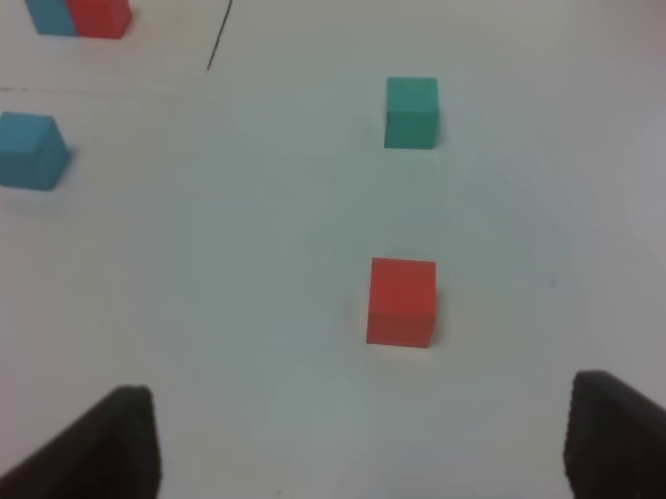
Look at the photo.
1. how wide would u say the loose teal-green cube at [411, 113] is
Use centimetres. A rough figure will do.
Width-wise, the loose teal-green cube at [411, 113] comes in at 4 cm.
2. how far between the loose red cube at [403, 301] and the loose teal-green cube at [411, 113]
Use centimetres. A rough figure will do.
The segment joining the loose red cube at [403, 301] and the loose teal-green cube at [411, 113] has a length of 18 cm.
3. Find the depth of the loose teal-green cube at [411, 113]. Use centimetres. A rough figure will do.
The estimated depth of the loose teal-green cube at [411, 113] from the camera is 49 cm.
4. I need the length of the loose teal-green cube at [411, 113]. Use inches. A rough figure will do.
The longest side of the loose teal-green cube at [411, 113] is approximately 2 in.
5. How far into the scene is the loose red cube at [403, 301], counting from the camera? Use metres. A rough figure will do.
Along the camera's viewing axis, the loose red cube at [403, 301] is 0.38 m out.
